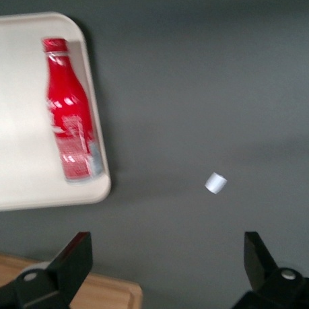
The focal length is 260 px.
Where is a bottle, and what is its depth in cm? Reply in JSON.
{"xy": [71, 120], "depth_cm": 34.3}
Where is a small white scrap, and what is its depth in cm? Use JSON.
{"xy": [215, 183], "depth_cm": 41.1}
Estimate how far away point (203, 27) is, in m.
0.35
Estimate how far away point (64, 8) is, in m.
0.34
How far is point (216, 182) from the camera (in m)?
0.41
